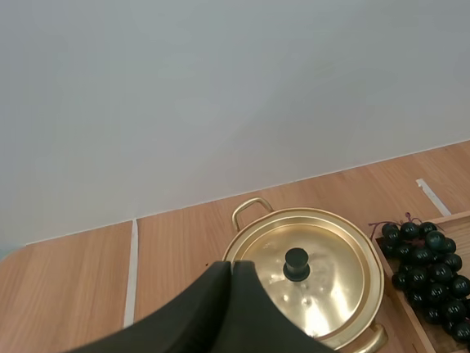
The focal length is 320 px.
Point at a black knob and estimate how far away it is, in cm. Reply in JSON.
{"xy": [297, 269], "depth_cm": 30.9}
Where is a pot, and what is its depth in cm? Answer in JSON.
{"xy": [319, 266], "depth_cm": 33.1}
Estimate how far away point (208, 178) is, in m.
0.483
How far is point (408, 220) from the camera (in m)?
0.449
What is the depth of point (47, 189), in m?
0.433
